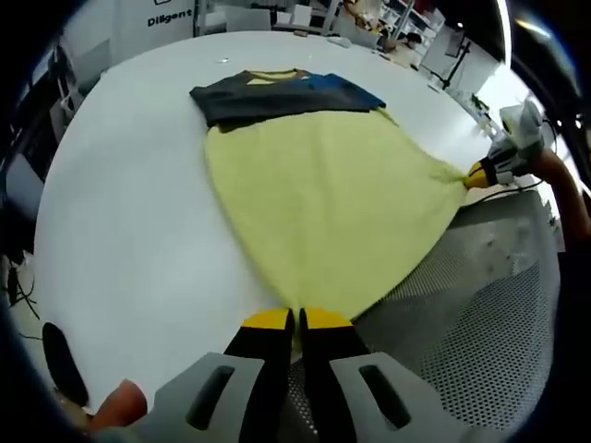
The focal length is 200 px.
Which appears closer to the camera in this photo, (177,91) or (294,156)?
(294,156)

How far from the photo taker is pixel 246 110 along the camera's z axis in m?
0.229

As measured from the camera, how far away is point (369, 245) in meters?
0.174

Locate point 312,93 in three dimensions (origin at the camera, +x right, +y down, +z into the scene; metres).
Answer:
(0.023, -0.227, 0.296)

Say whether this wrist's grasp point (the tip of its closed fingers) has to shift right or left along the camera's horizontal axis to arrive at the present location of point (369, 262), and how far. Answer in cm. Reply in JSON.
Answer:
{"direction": "right", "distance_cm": 6.6}

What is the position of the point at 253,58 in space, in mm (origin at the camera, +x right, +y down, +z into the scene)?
(-124, -435, 379)

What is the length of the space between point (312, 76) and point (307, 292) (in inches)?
17.25

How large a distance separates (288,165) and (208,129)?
0.398 feet

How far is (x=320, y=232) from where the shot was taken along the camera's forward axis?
0.168 metres

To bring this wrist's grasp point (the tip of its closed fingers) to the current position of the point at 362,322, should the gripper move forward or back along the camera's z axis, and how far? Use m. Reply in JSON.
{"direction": "forward", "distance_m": 0.022}

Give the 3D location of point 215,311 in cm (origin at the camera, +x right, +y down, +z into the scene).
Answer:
(-6.7, 7.1, 13.3)

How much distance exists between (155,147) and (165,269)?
0.163m

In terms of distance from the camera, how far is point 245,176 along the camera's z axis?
0.192 m

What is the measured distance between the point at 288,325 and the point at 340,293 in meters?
0.066

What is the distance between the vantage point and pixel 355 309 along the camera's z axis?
0.141 meters

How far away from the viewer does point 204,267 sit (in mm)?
147

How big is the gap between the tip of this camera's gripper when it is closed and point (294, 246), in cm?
4.5

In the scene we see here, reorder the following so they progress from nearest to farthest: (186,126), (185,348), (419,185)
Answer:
1. (185,348)
2. (186,126)
3. (419,185)

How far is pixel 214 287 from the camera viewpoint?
142 millimetres

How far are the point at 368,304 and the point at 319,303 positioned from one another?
4.7 centimetres

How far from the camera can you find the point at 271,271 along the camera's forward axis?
15.0 cm

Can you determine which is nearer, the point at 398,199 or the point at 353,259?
the point at 353,259

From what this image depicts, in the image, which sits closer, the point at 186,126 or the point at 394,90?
the point at 186,126

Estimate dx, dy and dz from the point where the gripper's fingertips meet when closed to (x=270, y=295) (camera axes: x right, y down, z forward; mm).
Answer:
(-21, 9, 24)

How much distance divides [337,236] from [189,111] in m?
0.279

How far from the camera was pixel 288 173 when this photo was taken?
0.670ft

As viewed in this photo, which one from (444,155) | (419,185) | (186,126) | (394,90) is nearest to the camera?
(186,126)
